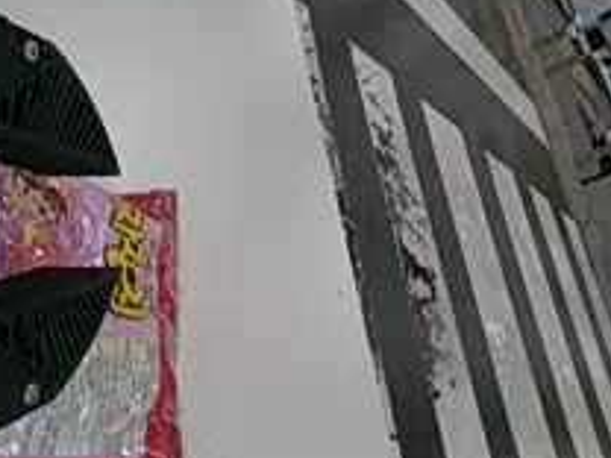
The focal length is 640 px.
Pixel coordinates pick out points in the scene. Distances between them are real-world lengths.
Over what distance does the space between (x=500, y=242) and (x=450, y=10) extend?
7.171 ft

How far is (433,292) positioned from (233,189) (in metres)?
2.312

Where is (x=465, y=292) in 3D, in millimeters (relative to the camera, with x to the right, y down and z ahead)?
(762, 300, 3033)

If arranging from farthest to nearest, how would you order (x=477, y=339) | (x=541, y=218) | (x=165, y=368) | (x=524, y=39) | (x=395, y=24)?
(x=524, y=39)
(x=541, y=218)
(x=395, y=24)
(x=477, y=339)
(x=165, y=368)

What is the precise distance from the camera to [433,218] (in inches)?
119.49

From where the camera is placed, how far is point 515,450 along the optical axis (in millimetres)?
2824

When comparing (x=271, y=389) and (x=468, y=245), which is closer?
(x=271, y=389)

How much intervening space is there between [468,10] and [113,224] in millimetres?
5732

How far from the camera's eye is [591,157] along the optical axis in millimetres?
6884

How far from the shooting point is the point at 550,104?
6651 millimetres

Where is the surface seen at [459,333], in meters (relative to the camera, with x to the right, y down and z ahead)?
(0.672, 0.454, 2.780)

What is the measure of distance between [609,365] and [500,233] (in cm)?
202.5

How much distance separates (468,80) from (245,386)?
14.743ft

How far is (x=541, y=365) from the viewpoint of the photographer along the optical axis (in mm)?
3595

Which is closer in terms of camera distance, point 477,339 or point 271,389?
point 271,389

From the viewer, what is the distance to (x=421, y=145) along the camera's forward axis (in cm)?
324.6

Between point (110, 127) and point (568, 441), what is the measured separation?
3.667 meters

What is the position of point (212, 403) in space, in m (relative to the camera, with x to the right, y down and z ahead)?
(-0.059, 0.113, 0.414)

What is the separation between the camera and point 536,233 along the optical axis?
15.056 feet

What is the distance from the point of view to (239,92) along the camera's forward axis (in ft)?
1.885

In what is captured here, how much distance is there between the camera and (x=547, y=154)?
20.135 ft

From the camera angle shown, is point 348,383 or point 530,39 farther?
point 530,39

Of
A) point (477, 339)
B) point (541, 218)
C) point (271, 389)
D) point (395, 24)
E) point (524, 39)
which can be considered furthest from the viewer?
point (524, 39)
